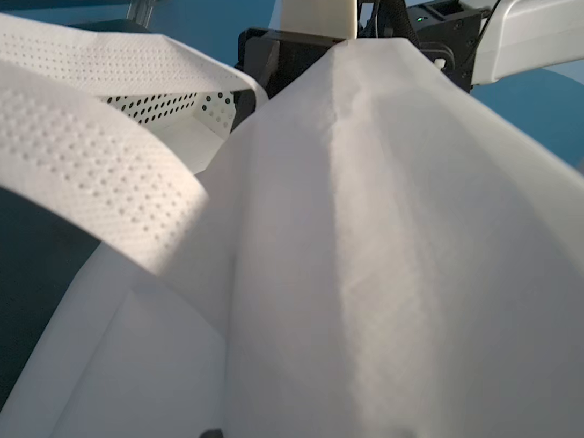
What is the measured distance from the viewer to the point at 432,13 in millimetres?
297

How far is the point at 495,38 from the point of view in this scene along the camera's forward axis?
303 millimetres

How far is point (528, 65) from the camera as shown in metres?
0.318

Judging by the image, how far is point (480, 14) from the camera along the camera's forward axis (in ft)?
0.976

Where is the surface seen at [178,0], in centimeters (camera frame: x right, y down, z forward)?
(-24.2, -42.8, 73.3)

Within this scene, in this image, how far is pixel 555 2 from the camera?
30.1 cm

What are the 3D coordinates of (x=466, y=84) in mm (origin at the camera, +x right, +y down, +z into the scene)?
(132, -98, 309)

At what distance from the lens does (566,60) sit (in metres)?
0.321

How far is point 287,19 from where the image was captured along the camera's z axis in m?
0.224

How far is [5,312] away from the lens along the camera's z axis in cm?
22.6

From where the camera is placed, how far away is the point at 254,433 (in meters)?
0.077
